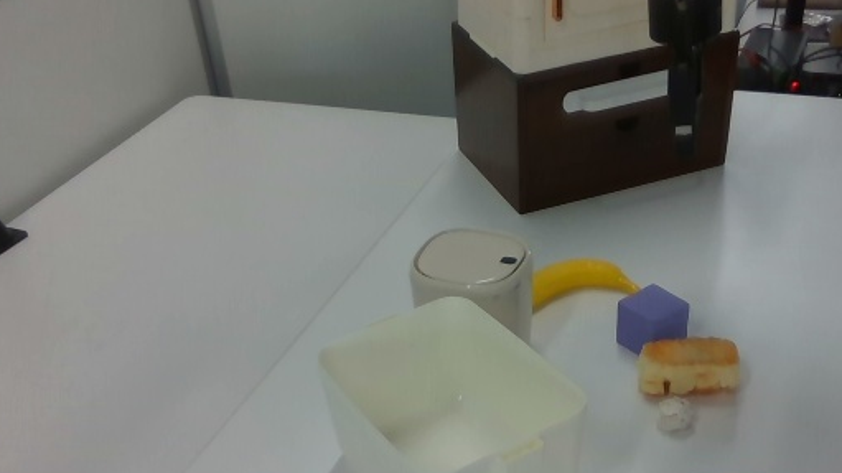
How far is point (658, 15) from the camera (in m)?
1.036
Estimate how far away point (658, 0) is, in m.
1.027
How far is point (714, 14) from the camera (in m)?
1.027
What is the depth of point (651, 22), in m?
1.050
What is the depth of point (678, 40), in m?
1.036
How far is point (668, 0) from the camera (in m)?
1.021
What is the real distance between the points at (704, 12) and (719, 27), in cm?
3.2
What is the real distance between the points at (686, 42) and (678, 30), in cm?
1.5
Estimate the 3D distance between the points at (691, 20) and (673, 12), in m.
0.020
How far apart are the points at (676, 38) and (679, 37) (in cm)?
0.4
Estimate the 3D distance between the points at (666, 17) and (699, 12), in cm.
3.3
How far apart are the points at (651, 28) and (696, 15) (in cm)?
5.2
